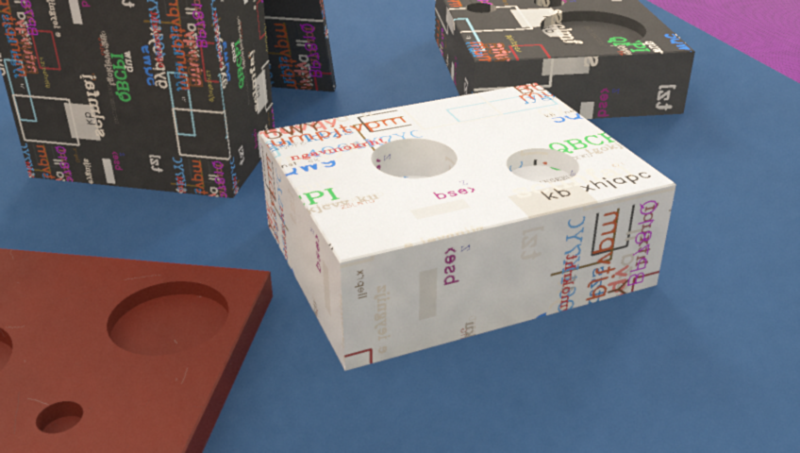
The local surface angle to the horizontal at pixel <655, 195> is 90 deg.
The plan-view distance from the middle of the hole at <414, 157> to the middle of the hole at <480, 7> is 0.171m.
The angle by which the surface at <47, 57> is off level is 90 deg.
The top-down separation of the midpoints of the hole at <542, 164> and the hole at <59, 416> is 0.149m.
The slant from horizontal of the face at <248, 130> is 90 deg.
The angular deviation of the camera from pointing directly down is 58 deg.
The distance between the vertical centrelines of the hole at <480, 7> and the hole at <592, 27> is 0.056m.
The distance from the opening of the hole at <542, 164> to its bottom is 0.006m.
